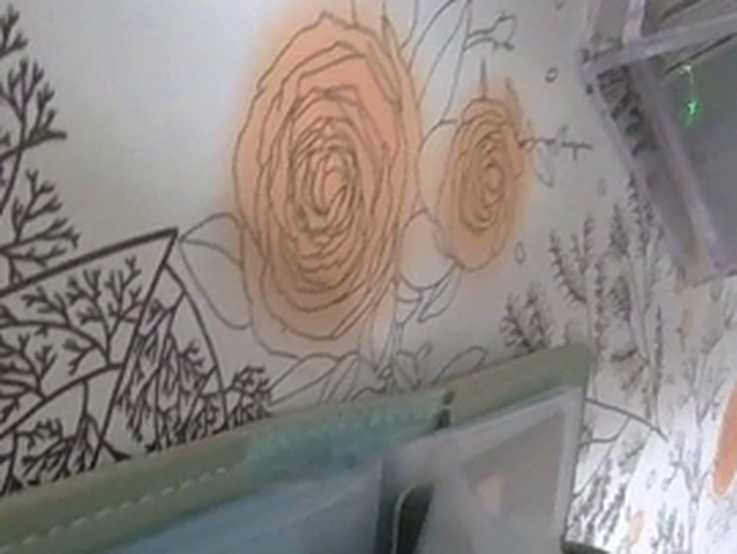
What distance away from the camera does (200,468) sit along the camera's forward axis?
0.366 feet

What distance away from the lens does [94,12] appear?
9.5 cm

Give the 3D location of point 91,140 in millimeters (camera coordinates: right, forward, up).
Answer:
(-25, 97, 12)

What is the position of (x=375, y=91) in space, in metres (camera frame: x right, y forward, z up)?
(0.001, 0.137, 0.023)

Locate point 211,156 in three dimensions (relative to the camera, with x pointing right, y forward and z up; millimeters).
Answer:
(-16, 112, 12)

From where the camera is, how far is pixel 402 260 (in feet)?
0.487

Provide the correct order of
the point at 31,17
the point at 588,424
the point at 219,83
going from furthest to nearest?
the point at 588,424
the point at 219,83
the point at 31,17

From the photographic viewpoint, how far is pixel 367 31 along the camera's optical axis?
13.3 centimetres

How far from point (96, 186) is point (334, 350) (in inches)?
1.86

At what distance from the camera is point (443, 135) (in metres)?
0.154

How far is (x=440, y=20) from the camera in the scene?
0.149 meters

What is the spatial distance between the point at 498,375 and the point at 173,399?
0.078m

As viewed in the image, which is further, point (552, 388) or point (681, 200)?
point (681, 200)

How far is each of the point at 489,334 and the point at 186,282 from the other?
0.078 m

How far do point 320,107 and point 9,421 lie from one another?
55 mm

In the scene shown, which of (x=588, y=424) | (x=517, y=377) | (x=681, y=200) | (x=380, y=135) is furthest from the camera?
(x=681, y=200)

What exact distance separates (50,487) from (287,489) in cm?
3.3

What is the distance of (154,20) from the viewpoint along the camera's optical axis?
10.2 centimetres

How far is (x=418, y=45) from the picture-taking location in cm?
14.5

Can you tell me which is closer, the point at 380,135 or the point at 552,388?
the point at 380,135

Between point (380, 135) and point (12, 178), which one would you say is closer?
point (12, 178)

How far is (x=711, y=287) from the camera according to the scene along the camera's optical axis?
0.978ft

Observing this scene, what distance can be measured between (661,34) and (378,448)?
9.7 cm
